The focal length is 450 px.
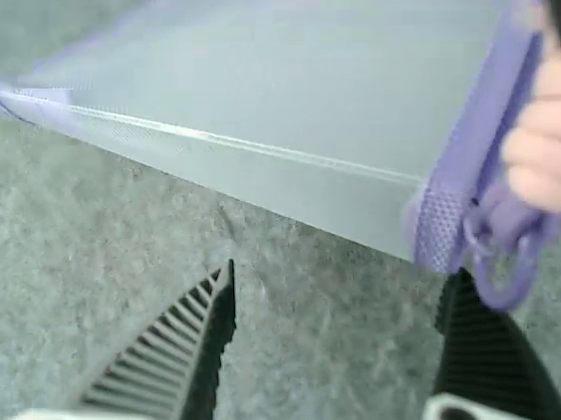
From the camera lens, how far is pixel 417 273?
0.648 feet

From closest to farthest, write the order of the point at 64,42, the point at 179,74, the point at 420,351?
the point at 420,351, the point at 179,74, the point at 64,42

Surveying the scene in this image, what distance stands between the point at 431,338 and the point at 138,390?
141mm

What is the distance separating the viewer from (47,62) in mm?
274

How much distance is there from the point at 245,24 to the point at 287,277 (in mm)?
138

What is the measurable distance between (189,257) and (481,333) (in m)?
0.153

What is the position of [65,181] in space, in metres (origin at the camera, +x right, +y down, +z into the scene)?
(-0.118, -0.016, 0.245)

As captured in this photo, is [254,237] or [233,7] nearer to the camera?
[254,237]

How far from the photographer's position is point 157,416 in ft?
0.248

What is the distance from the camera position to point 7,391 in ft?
0.706

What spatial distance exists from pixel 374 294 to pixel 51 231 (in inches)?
6.66

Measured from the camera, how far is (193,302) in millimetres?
105

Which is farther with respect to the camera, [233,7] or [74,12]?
[74,12]

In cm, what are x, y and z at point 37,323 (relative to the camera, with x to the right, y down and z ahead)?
(-12.1, 5.7, 22.3)

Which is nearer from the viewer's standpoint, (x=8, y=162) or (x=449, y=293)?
(x=449, y=293)

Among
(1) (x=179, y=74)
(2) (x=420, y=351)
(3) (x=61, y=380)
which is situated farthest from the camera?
(1) (x=179, y=74)

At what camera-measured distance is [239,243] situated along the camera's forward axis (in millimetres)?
217

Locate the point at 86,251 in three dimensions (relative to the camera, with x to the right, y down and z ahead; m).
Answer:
(-0.100, 0.021, 0.230)

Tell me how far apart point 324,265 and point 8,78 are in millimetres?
229

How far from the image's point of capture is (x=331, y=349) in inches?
7.65

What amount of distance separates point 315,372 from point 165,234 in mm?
97

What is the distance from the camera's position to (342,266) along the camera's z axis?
204 mm

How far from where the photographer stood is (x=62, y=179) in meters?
0.246
